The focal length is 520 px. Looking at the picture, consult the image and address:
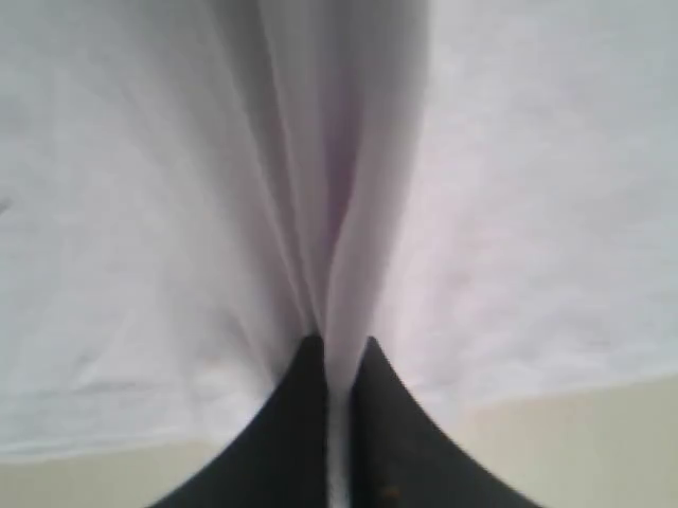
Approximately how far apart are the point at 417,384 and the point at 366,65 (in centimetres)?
11.6

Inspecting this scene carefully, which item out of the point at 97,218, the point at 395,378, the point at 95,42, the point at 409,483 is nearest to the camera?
the point at 409,483

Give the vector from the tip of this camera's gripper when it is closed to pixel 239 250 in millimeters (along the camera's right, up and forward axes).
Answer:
(-30, 27, 46)

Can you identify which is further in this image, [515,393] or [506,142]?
[515,393]

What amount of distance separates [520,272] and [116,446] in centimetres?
15.8

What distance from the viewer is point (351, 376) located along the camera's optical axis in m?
0.10

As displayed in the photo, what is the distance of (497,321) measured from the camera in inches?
7.27

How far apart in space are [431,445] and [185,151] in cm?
11.0

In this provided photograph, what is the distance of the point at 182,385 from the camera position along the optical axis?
0.622 feet

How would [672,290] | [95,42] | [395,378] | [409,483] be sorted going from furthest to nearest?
[672,290] > [95,42] > [395,378] > [409,483]

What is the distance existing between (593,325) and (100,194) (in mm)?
171

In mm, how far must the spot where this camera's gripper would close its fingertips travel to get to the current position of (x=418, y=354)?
75

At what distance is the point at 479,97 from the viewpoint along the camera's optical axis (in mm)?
151

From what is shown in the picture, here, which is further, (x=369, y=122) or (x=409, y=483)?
(x=369, y=122)

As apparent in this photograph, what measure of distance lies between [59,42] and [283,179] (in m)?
0.07

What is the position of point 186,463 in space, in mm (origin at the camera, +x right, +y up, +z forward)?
(-57, -86, 198)

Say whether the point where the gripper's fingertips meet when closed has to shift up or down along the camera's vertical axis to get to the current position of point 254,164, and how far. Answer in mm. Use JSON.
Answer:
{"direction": "up", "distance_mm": 52}

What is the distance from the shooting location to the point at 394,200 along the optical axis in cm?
16.2

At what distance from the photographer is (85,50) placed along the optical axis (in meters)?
0.14

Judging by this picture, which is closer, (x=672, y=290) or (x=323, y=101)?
(x=323, y=101)

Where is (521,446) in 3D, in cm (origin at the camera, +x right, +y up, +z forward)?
(7.3, -8.4, 20.9)

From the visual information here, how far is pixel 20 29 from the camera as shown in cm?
13.6

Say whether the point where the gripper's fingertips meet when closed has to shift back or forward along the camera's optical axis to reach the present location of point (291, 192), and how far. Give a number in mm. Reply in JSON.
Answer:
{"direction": "forward", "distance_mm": 35}

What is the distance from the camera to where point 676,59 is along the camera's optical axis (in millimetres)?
149

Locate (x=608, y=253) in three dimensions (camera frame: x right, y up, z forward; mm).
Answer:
(90, -6, 175)

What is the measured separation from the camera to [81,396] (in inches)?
7.30
